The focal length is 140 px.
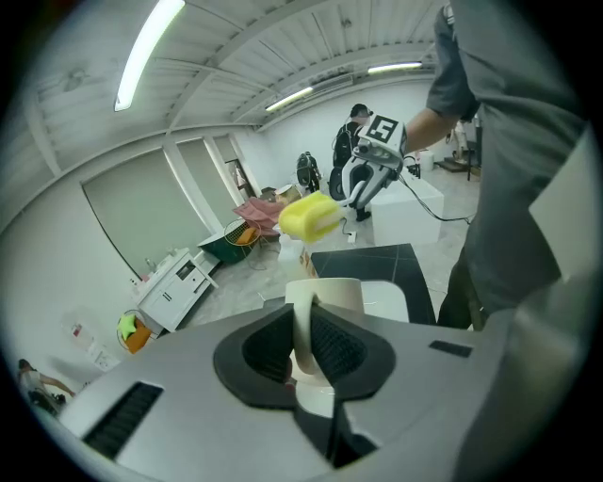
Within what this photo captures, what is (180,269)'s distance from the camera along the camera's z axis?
64.42 inches

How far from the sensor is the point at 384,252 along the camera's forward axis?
22.11 inches

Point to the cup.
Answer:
[324,299]

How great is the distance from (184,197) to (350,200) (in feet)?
10.011

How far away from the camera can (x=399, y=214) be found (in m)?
1.288

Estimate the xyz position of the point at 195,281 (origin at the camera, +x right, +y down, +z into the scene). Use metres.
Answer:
(-1.509, 0.673, 1.741)

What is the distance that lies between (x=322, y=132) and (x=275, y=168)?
6.503 feet

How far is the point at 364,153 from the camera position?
25.1cm

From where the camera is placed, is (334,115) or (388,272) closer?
(388,272)

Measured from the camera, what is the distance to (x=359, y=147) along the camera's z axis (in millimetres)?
244

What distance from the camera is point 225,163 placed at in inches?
124.50

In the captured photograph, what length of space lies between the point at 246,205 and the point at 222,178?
1212mm

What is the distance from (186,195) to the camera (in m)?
2.222

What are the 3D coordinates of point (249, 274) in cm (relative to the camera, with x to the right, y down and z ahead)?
(-77.5, 59.9, 208.6)

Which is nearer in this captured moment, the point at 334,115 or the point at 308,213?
the point at 308,213

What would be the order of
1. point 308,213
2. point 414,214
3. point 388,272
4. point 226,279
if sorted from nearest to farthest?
point 308,213
point 388,272
point 414,214
point 226,279

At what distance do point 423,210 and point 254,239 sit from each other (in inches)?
83.22

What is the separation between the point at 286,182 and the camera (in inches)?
194.09
